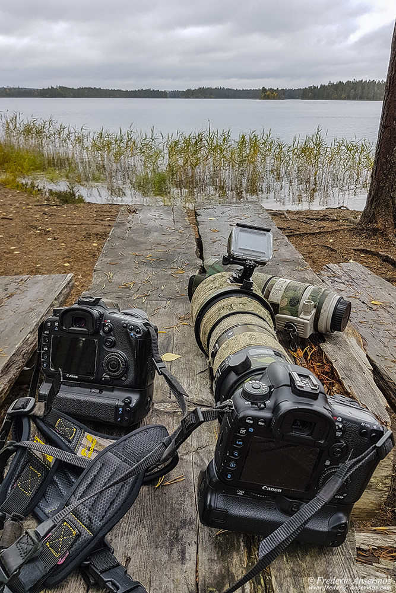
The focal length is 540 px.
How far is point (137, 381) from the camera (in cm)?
62.2
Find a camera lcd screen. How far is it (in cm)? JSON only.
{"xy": [279, 464], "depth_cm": 48.6}
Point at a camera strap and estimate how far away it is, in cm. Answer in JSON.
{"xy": [166, 373], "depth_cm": 60.2}
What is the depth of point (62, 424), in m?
0.606
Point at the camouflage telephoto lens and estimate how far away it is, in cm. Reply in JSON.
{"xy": [234, 330], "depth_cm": 63.3}
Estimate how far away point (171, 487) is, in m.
0.578
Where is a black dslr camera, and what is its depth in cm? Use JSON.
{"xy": [99, 360], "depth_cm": 62.7}
